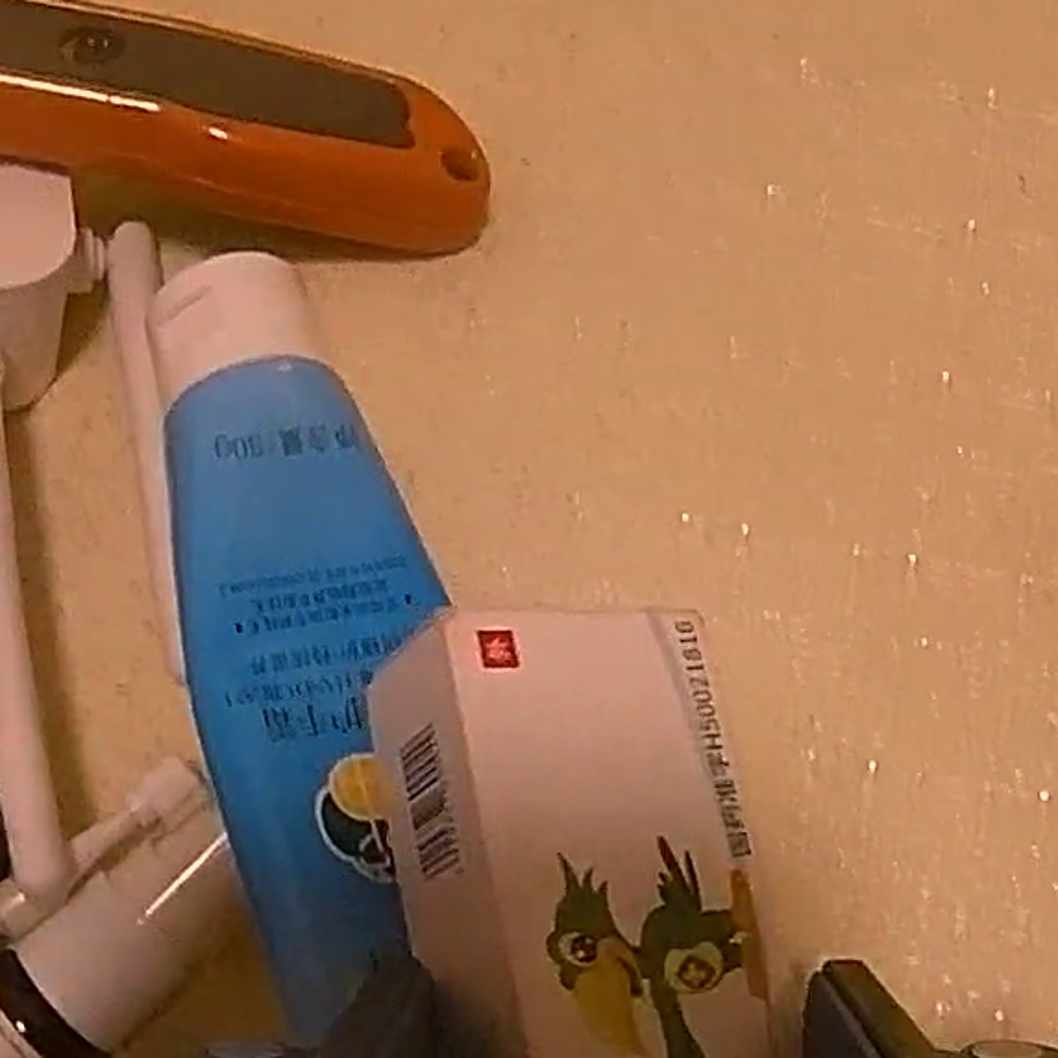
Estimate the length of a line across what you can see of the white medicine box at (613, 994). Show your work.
Physical size ≈ 3.2 cm
Edges: (462, 1029), (767, 960)
Size in the image = √((767 − 462)² + (1029 − 960)²) = 313 px
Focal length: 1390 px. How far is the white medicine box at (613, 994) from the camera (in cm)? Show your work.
Depth = focal length × physical size ÷ size in the image = 1390 × 3.2 ÷ 313 = 14.2 cm
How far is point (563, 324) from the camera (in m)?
0.225
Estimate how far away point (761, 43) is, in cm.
24.2
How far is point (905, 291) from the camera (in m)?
0.223
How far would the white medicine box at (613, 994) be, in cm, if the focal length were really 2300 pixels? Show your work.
Depth = focal length × physical size ÷ size in the image = 2300 × 3.2 ÷ 313 = 23.5 cm
